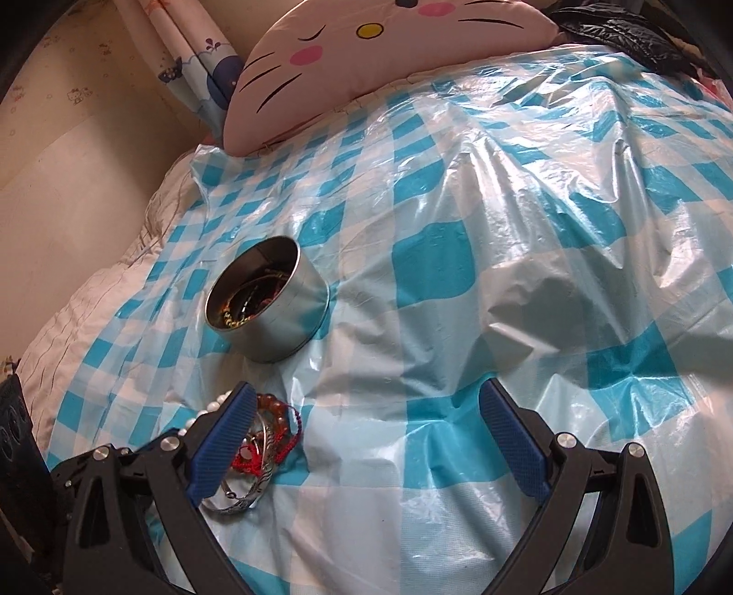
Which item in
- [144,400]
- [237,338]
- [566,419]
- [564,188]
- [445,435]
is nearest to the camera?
[566,419]

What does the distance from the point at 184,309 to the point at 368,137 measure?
42.3cm

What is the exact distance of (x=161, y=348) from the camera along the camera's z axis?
12.06 inches

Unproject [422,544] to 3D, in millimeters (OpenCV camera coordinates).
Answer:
(21, 94, 80)

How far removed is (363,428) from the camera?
0.141 m

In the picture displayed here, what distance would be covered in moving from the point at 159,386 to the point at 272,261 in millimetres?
214

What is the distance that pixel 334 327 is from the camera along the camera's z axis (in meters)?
0.199

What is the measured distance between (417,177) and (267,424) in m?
0.242

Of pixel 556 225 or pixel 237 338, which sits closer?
pixel 556 225

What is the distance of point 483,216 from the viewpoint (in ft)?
0.533

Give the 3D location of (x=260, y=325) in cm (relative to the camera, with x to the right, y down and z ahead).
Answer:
(-7.4, 1.3, 18.3)

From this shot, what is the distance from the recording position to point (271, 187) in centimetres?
52.8

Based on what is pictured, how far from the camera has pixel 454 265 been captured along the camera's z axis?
166 millimetres

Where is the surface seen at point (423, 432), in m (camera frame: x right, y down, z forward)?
(0.027, 0.061, 0.126)

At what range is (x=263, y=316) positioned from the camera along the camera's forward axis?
0.588ft

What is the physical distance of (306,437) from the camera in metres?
0.142

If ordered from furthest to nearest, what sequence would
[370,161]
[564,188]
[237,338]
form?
[370,161] > [237,338] > [564,188]

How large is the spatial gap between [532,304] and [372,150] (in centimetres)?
35.5

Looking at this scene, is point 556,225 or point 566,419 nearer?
point 566,419

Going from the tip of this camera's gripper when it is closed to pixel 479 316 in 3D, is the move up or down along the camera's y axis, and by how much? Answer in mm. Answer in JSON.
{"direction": "up", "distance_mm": 32}

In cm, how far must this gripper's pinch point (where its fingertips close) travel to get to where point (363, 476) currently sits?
4.4

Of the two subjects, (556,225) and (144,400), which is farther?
(144,400)

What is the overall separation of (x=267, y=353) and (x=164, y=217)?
0.689 metres

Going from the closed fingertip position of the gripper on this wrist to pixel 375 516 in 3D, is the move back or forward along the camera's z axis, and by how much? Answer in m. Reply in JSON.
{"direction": "back", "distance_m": 0.034}

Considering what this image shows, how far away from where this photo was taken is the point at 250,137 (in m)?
0.713

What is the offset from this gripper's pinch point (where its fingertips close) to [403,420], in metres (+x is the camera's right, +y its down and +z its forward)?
(0.018, 0.023, 0.010)

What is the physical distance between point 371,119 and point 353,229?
0.434 m
